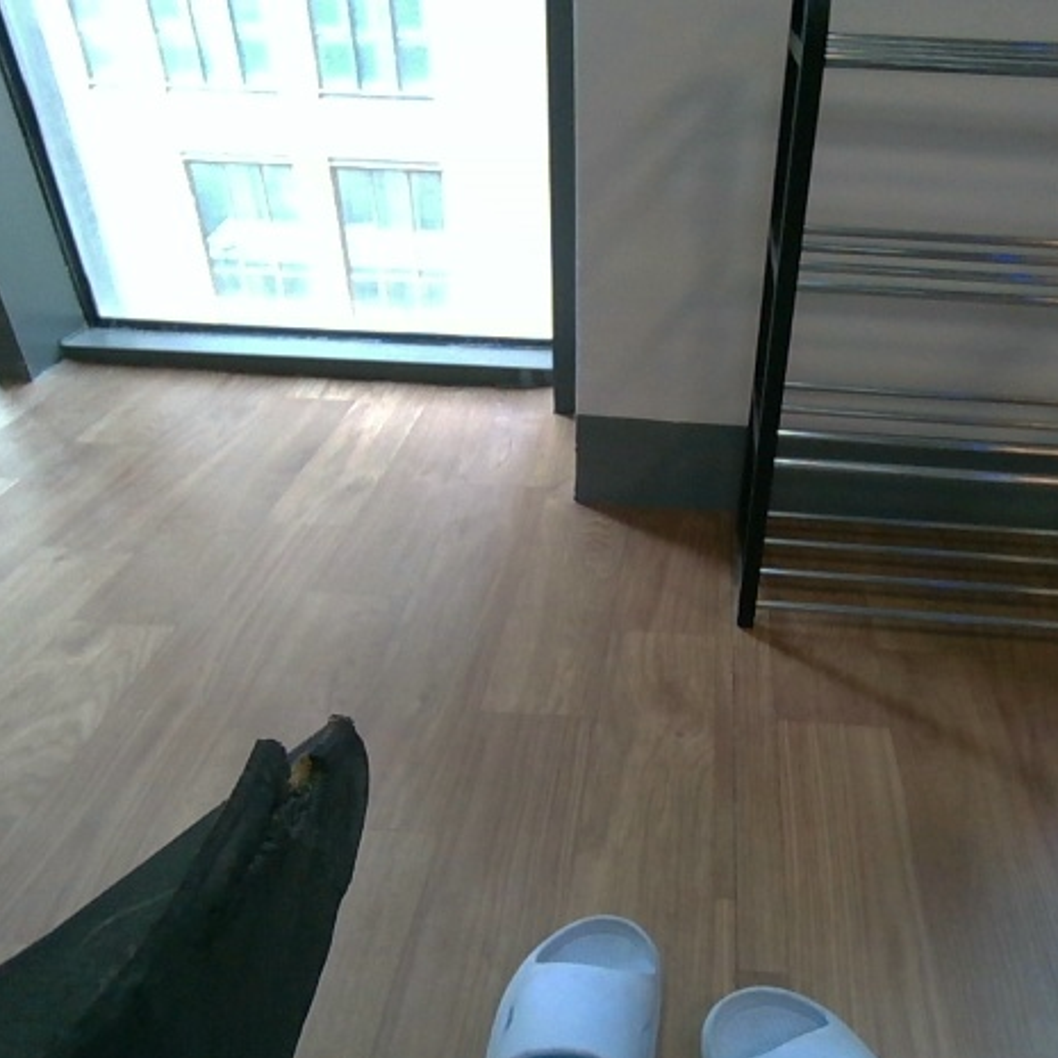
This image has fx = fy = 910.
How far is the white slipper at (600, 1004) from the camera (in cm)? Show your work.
True size ≈ 9.3 cm
Edges: (501, 1004), (658, 1004)
Size in the image = 658 − 501 = 157 px
Distance = focal length × true size ÷ size in the image = 910 × 9.3 ÷ 157 = 53.9 cm
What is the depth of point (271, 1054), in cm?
8.0
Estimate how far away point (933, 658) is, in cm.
85.7
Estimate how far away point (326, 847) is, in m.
0.088
